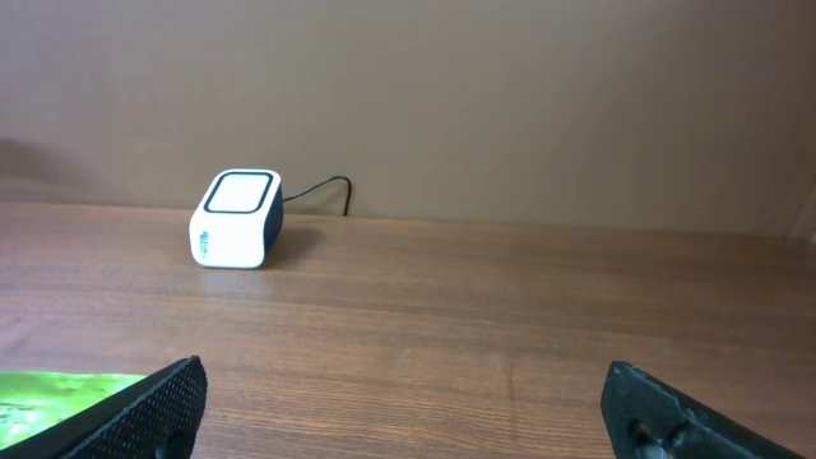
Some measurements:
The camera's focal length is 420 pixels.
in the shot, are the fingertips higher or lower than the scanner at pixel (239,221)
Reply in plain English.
In the shot, the fingertips appear lower than the scanner at pixel (239,221).
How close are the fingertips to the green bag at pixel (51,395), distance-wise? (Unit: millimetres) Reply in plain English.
Straight-line range from the fingertips to the green bag at pixel (51,395): 365mm.
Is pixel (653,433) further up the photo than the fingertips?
No.
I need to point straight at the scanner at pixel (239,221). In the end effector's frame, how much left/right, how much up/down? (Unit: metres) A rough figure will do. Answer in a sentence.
The sideways and vertical offset from the gripper's axis to the scanner at pixel (239,221) is 0.19m left and 0.12m down.
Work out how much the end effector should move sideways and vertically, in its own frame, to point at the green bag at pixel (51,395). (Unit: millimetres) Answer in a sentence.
The in-plane displacement from the gripper axis to the green bag at pixel (51,395) amounts to 274mm left and 179mm down.
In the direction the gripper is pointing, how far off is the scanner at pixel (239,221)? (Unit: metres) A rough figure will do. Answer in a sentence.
The gripper's remaining advance to be level with the scanner at pixel (239,221) is 0.36m.
